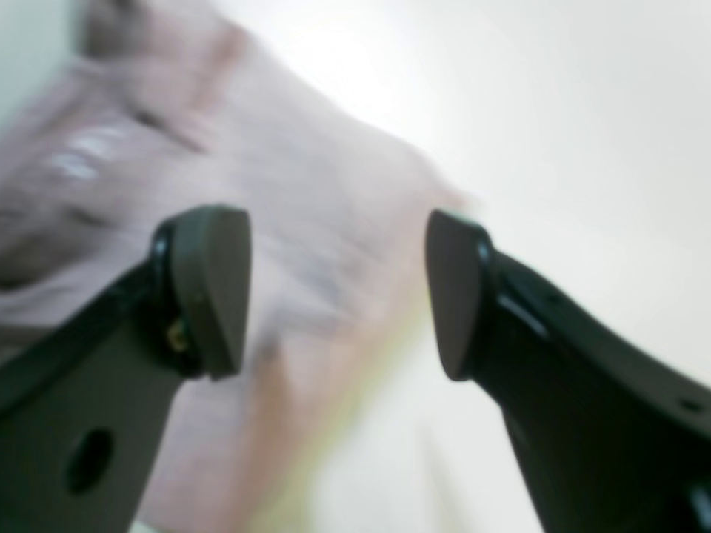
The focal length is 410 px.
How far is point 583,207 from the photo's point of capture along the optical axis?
21.2 centimetres

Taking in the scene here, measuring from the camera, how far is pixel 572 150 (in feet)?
0.709

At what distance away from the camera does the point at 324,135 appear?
0.700ft

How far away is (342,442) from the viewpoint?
193mm

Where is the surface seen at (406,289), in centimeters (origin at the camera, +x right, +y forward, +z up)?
(2.5, 20.5, -1.1)

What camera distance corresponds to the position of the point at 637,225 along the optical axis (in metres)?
0.212

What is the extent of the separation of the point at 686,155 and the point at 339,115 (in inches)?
7.17

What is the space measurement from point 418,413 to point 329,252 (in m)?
0.090

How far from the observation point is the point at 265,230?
203 millimetres

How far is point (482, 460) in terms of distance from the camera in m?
0.194

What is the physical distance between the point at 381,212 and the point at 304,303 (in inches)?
2.38

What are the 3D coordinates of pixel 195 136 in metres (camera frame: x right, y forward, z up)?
(-0.083, 0.207, 0.067)

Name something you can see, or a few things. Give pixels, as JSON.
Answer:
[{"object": "t-shirt", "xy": [158, 183]}]

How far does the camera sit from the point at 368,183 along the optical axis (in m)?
0.211

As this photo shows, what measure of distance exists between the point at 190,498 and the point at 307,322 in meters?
0.099
